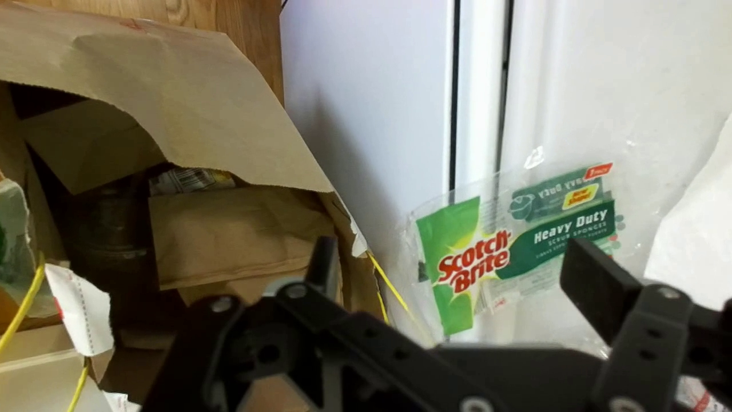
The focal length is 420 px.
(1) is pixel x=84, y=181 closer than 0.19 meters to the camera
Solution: No.
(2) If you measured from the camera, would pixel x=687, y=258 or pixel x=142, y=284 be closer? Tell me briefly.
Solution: The closer one is pixel x=687, y=258.
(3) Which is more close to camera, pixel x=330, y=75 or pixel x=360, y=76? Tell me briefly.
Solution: Pretty sure it's pixel x=360, y=76.
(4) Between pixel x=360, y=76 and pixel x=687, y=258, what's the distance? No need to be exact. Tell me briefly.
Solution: Around 0.33 meters.
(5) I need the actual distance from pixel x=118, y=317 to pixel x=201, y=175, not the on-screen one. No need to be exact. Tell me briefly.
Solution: Just about 0.18 meters.
